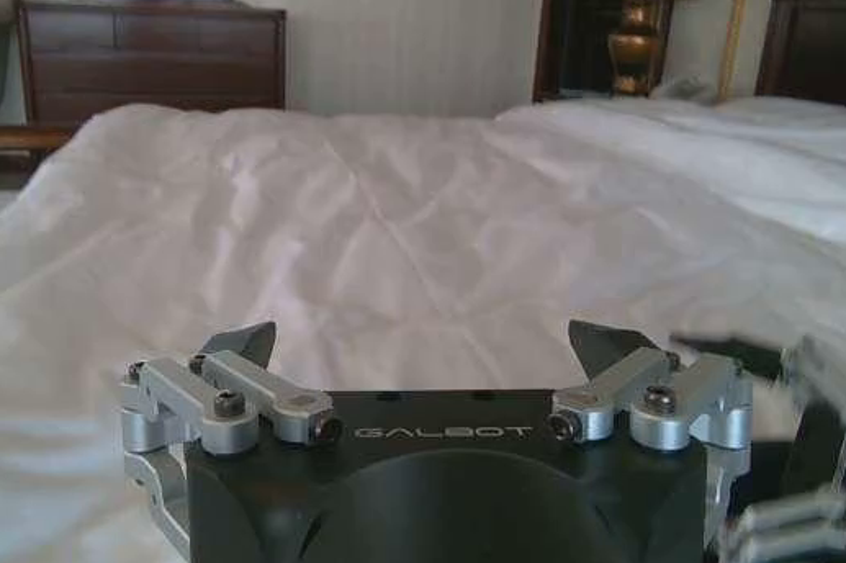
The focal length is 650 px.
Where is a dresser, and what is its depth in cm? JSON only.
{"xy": [97, 54], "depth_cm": 286.3}
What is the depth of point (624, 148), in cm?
139.3
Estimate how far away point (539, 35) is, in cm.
388.8
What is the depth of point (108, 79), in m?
2.90
